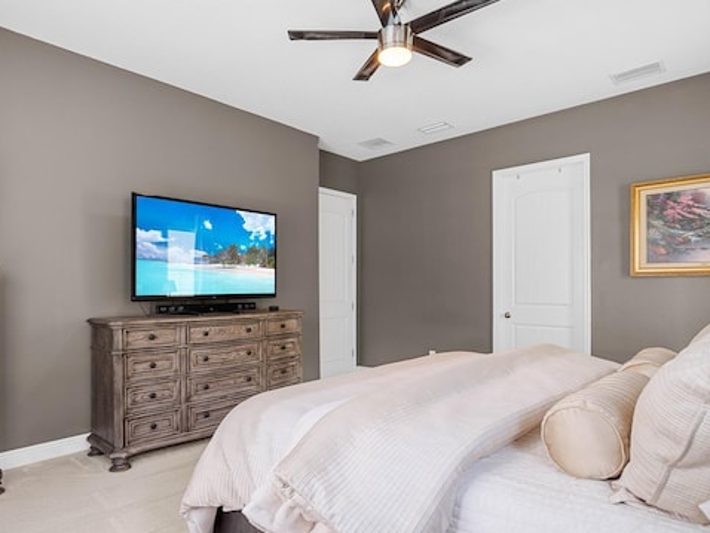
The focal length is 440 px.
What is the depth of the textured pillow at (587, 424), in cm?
109.1
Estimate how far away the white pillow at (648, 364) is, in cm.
186.5
